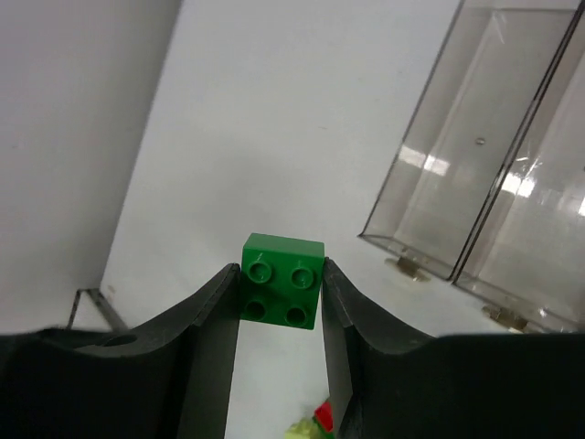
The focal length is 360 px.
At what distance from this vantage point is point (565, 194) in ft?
0.86

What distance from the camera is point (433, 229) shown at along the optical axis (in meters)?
0.32

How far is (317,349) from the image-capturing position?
0.39 metres

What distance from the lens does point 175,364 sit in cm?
6.4

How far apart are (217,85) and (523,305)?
1.566ft

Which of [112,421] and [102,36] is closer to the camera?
[112,421]

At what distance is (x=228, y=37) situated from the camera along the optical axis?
20.93 inches

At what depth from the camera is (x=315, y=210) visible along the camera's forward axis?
1.330 feet

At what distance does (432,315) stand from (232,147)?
0.34 metres

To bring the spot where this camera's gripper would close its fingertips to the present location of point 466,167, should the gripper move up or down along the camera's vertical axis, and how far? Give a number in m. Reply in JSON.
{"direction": "up", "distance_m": 0.066}

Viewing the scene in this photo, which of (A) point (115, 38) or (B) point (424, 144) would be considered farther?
(A) point (115, 38)

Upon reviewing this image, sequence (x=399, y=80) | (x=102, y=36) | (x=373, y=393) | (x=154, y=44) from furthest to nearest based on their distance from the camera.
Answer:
(x=154, y=44) > (x=102, y=36) > (x=399, y=80) > (x=373, y=393)

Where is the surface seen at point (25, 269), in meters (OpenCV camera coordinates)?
(-0.509, 0.089, 0.675)

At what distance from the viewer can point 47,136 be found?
2.058 ft

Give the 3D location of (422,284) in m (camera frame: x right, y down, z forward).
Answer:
(0.116, 0.057, 0.325)

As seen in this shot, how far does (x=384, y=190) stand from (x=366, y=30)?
0.580 ft

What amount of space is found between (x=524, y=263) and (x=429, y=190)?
0.10 m

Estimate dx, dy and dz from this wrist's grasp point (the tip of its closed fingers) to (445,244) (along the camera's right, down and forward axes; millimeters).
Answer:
(138, 1, 166)

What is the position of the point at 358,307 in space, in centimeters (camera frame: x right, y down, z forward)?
(1.7, 2.2, 9.3)

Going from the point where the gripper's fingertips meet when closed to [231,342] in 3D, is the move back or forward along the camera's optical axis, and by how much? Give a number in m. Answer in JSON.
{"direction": "back", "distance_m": 0.031}

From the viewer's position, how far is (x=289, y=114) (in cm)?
44.3

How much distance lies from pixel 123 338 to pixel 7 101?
68.7cm

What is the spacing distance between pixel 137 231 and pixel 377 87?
488 mm

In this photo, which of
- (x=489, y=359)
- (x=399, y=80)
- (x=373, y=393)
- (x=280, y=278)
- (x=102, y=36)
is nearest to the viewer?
(x=489, y=359)

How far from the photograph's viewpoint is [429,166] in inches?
13.00

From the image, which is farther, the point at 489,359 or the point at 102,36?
the point at 102,36

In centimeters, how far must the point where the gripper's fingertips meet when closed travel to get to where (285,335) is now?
29.1
